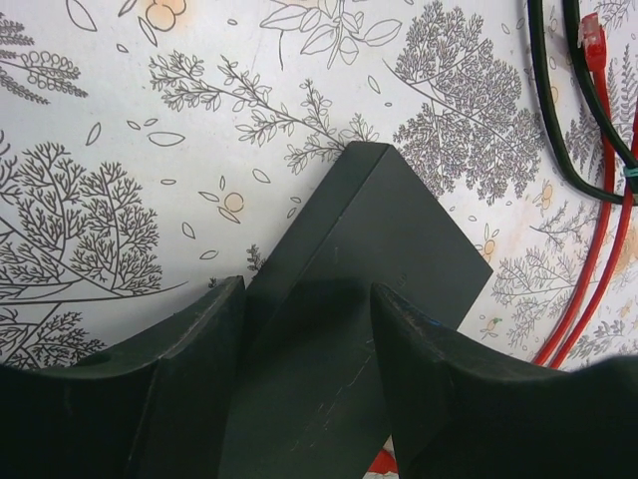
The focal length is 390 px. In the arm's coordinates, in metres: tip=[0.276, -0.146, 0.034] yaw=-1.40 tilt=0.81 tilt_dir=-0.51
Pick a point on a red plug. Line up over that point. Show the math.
Red plug: pixel (592, 40)
Going straight down, the gripper lands at: (307, 290)
Gap right in the picture ≈ 0.181 m
Gap up in the picture ≈ 0.107 m
Picture right, in the arm's axes = (cos(yaw), sin(yaw)) = (cos(-1.40), sin(-1.40)) = (0.170, -0.985)
Picture up, in the arm's axes = (-sin(yaw), cos(yaw)) = (0.985, 0.170)
Move = gap right · picture right + gap up · picture up = 0.181 · (0.170, -0.985) + 0.107 · (0.985, 0.170) = (0.136, -0.160) m
Target = tip + move = (0.276, -0.146) + (0.136, -0.160) = (0.412, -0.306) m
Length of the move = √(0.136² + (-0.160)²) = 0.210 m
Lined up before the move (within 0.02 m)? 0.210 ≥ 0.02, so no
